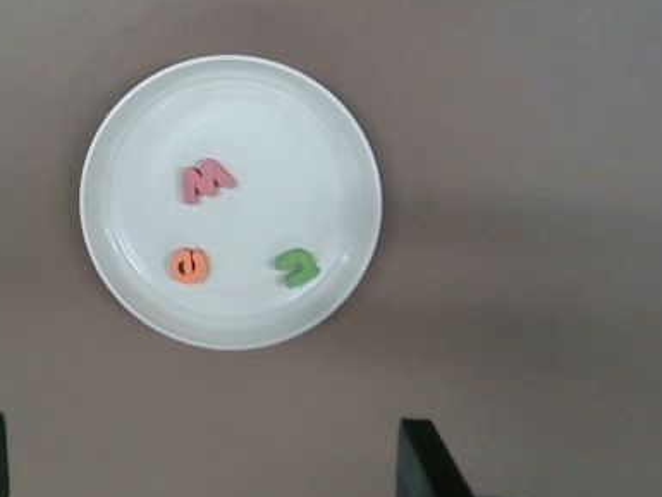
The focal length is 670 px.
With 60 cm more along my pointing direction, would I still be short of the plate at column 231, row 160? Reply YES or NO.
NO
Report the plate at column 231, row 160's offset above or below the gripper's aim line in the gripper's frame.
up 4.6 cm
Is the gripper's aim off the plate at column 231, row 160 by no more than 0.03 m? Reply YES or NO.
NO
